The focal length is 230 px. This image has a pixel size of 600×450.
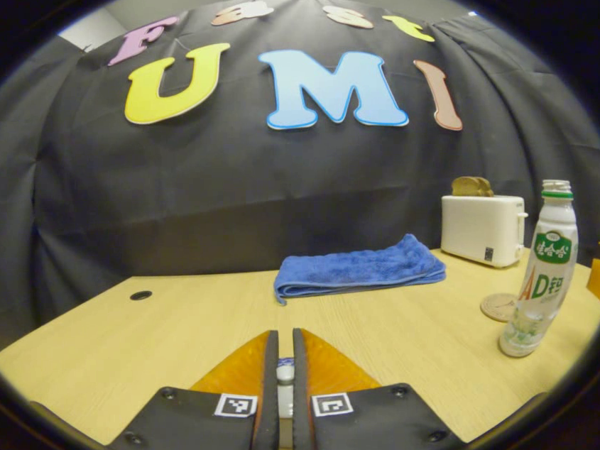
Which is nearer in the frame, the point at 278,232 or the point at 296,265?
the point at 296,265

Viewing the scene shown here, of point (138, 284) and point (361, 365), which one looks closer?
point (361, 365)

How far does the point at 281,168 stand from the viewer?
516 mm

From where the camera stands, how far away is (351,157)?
1.721ft

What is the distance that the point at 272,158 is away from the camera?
0.512m

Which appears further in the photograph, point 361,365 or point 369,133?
point 369,133

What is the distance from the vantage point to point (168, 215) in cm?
50.3

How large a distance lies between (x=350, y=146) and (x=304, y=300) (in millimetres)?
413

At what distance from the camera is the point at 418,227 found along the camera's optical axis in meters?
0.568

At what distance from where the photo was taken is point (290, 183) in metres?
0.523

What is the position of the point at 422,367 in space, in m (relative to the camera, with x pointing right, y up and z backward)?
(0.133, -0.164, -0.166)

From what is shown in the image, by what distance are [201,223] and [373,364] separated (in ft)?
1.609

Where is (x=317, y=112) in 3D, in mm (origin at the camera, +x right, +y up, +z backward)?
(51, 321, -505)

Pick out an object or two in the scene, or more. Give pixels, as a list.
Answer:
- teapot lid knob (286, 375)
- coaster (496, 306)
- water bottle (543, 272)

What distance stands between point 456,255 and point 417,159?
311 millimetres

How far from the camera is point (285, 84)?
49.2 centimetres

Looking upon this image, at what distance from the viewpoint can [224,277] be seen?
52.9cm

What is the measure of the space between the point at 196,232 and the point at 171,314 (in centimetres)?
25.3
